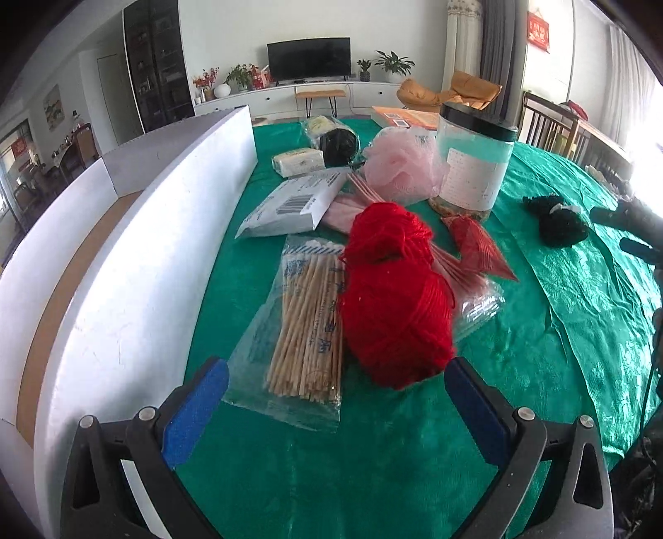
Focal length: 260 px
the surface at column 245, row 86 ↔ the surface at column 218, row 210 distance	292.4 centimetres.
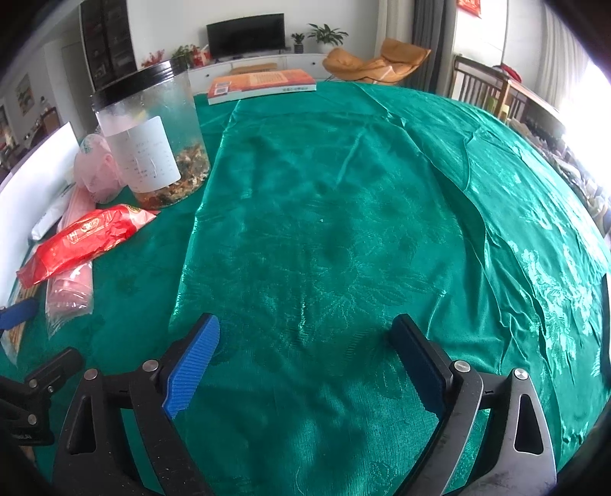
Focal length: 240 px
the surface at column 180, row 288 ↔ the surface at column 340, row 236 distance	10.5 centimetres.
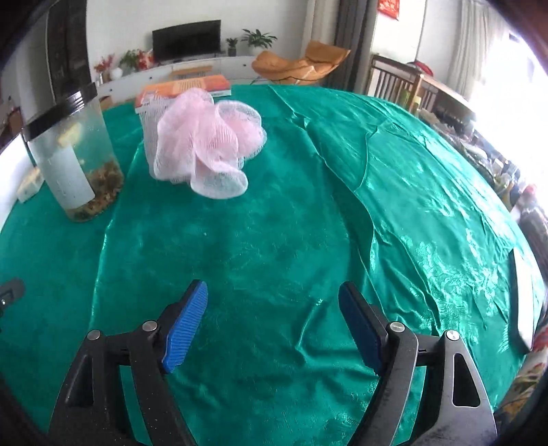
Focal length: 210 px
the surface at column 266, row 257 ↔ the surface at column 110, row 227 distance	13.8 centimetres.
